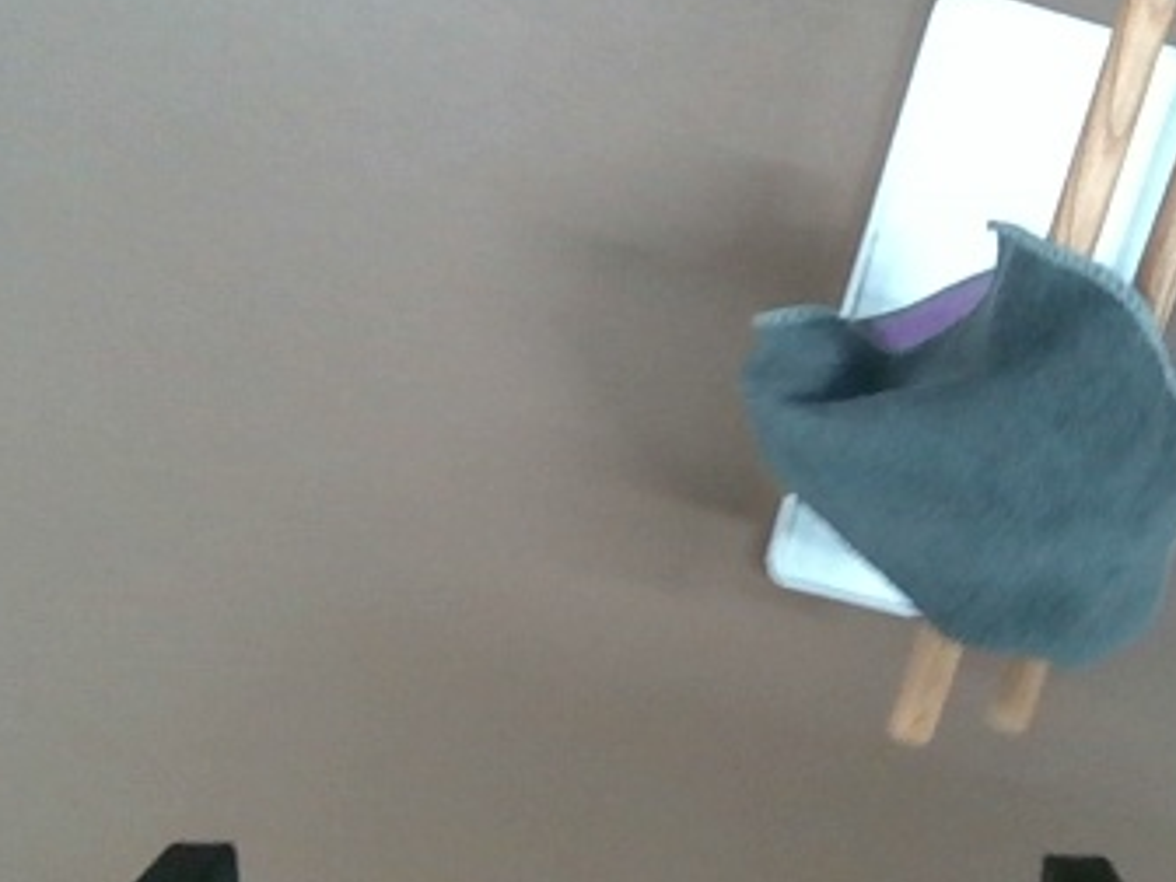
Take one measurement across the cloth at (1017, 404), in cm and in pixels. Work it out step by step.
Physical span: about 11.4 cm
Opposite edges: (871, 559), (1129, 287)
Apparent span = sqrt((1129 - 871)^2 + (559 - 287)^2) = 375 px
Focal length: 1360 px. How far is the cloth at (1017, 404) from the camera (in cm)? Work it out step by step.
Depth = focal length * physical span / apparent span = 1360 * 11.4 / 375 = 41.3 cm
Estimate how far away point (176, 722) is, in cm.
56.0
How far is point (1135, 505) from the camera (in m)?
0.426
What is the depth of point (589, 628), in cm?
56.1
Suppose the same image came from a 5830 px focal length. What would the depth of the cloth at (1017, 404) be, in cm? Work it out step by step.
Depth = focal length * physical span / apparent span = 5830 * 11.4 / 375 = 177.2 cm
